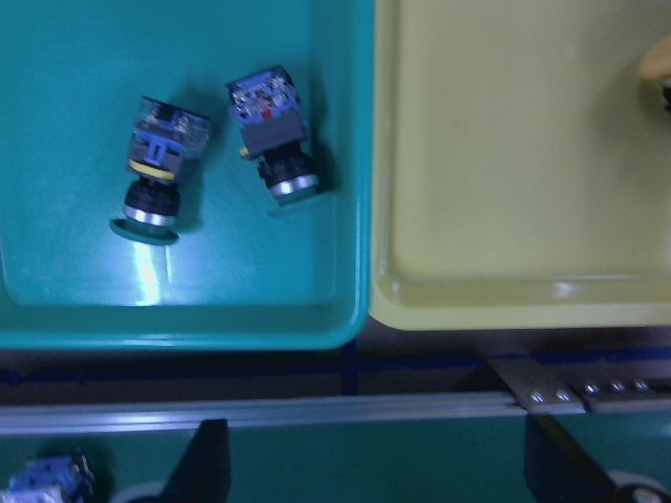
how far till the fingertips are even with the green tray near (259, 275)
152 millimetres

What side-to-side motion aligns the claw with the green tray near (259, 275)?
62 millimetres to the left

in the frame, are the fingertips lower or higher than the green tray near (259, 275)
lower

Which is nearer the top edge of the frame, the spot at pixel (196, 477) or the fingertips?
the fingertips

